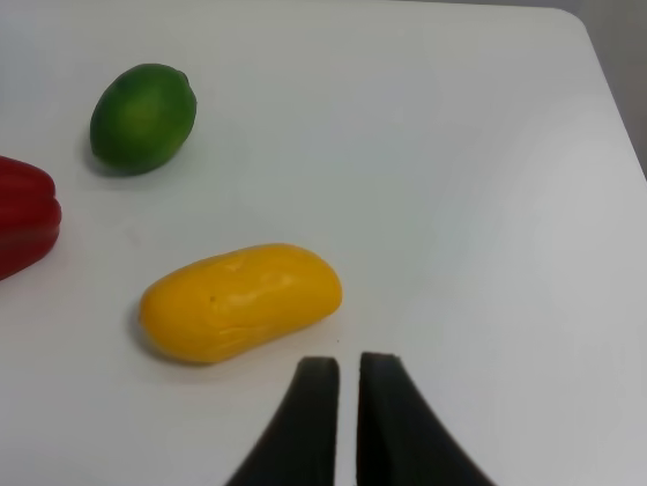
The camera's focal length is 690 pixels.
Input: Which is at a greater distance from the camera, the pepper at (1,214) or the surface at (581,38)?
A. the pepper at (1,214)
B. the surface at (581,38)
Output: B. the surface at (581,38)
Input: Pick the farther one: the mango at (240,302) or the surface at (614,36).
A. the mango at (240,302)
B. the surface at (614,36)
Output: B. the surface at (614,36)
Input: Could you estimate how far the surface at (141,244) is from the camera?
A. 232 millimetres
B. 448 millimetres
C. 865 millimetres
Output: B. 448 millimetres
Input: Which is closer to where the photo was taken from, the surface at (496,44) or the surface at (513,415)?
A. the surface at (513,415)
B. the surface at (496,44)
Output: A. the surface at (513,415)
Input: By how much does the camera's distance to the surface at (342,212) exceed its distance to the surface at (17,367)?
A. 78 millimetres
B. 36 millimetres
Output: A. 78 millimetres
